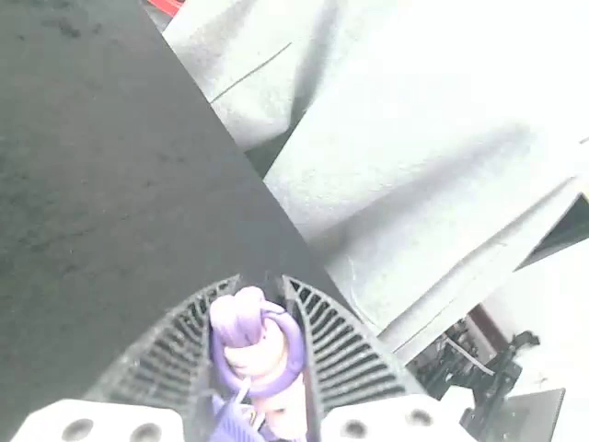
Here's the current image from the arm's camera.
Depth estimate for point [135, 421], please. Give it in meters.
0.073
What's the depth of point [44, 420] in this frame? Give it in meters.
0.074
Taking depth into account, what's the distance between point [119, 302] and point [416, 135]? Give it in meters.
0.339
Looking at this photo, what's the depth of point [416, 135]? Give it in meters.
0.454
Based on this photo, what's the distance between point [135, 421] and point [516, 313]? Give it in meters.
1.842
